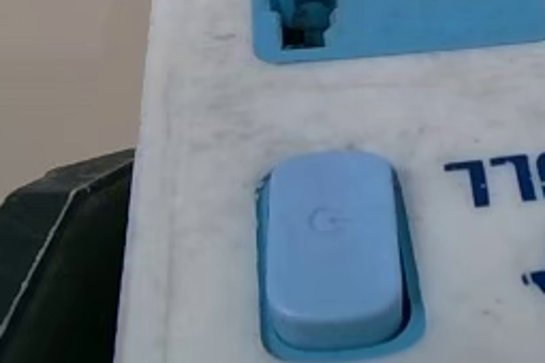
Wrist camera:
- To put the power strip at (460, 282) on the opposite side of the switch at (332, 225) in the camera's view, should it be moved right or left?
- left
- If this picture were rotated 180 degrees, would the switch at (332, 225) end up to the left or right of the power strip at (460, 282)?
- right
